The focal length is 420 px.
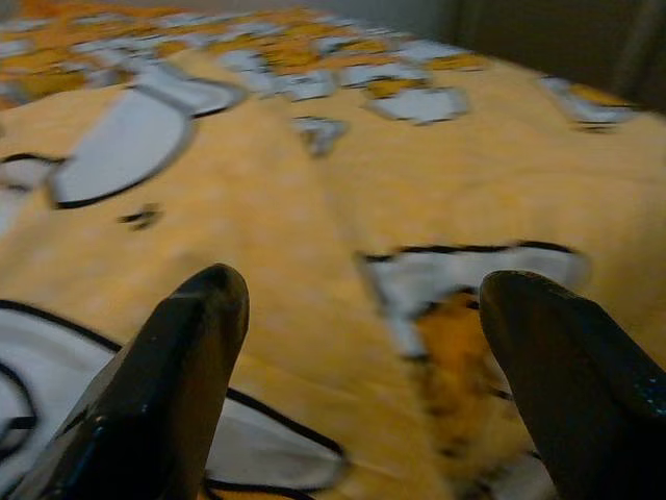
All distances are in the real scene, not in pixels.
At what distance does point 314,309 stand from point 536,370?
0.576 feet

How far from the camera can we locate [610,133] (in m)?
0.450

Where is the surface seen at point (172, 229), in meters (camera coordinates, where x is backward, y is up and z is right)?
(-0.266, 0.010, -0.100)

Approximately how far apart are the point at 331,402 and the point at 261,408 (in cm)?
4.0

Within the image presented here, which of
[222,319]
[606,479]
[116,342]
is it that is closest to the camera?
[606,479]

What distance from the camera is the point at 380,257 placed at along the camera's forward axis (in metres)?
0.299

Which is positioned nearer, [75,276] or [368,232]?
[75,276]

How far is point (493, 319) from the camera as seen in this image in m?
0.101

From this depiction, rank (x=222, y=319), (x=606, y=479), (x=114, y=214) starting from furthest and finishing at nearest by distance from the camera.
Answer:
(x=114, y=214)
(x=222, y=319)
(x=606, y=479)

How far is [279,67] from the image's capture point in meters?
0.651

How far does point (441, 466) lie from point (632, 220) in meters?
0.268

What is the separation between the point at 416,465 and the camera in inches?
9.84

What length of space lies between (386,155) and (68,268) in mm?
269

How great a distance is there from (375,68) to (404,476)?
553 mm

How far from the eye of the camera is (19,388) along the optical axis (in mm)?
213

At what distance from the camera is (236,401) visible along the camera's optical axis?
0.782ft

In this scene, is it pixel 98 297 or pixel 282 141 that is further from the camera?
pixel 282 141

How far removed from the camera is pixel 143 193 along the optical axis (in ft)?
0.918

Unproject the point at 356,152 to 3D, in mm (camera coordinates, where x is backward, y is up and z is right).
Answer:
(-395, 87, 24)

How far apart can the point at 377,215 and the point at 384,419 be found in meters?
0.147

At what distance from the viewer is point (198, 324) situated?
7.3 cm

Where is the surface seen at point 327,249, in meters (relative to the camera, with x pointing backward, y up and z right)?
(-0.260, -0.003, -0.002)

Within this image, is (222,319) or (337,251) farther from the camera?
(337,251)
